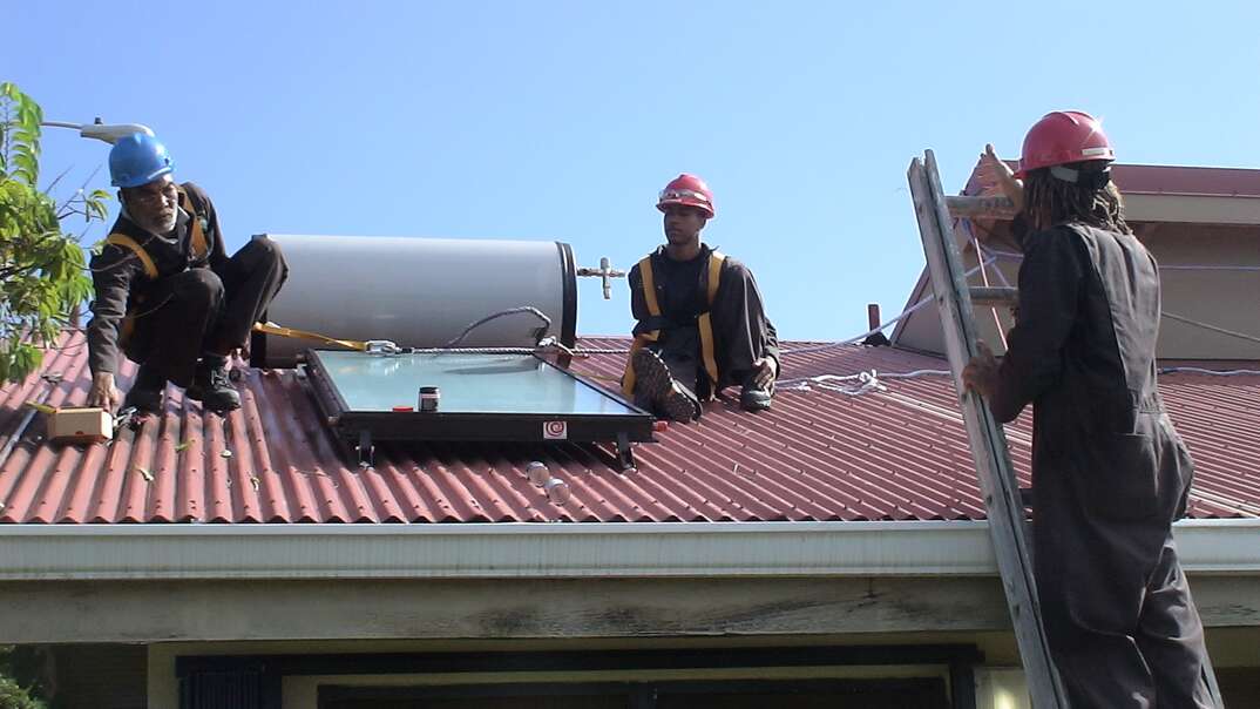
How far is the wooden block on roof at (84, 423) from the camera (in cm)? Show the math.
Edge pixels: (48, 425), (113, 425)
Actual size ≈ 23.9 cm
Apparent size = 113 - 48 = 65 px
Focal length ≈ 1540 px
Depth = focal length * actual size / apparent size = 1540 * 23.9 / 65 = 566.2 cm
